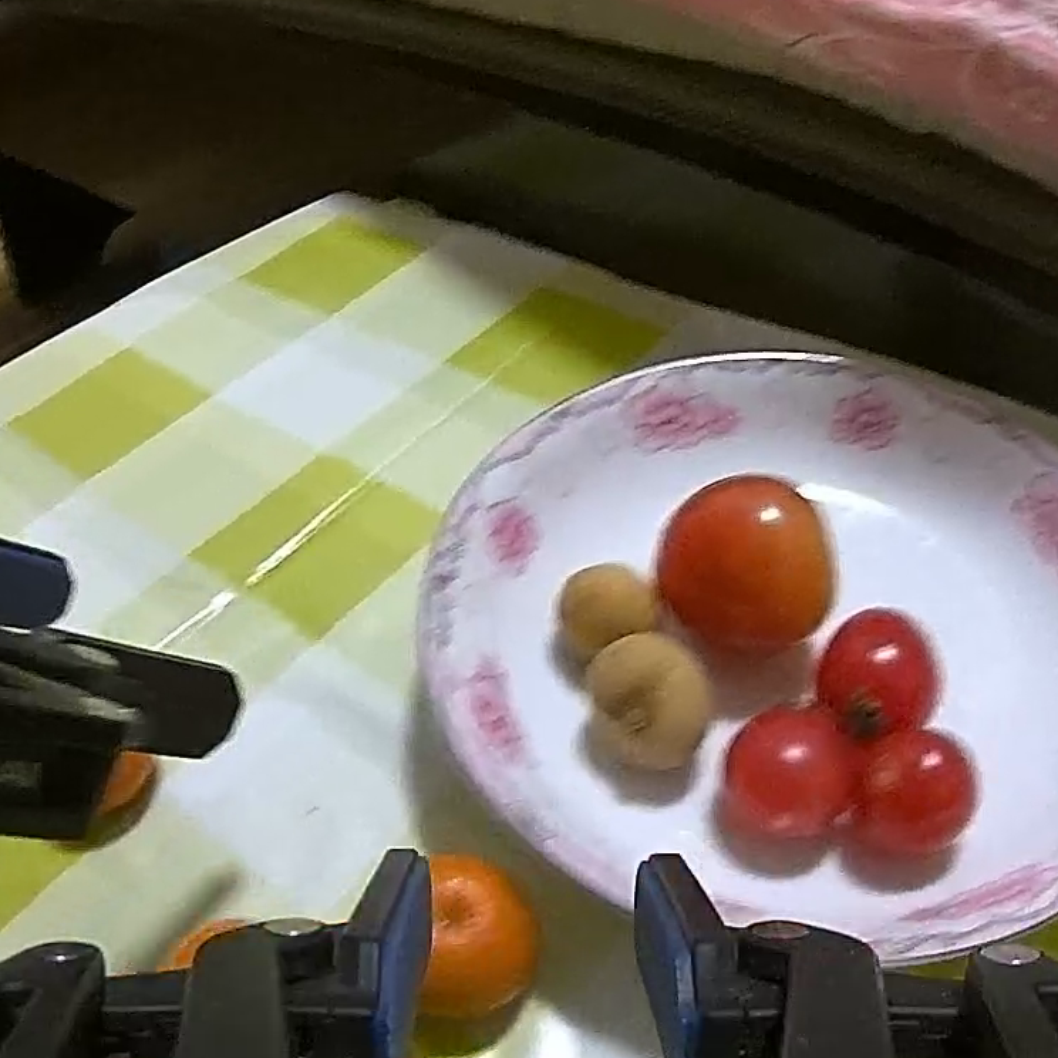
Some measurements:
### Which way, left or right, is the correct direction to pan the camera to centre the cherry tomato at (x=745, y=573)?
right

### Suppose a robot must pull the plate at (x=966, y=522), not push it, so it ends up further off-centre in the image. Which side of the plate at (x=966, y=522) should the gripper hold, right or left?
right

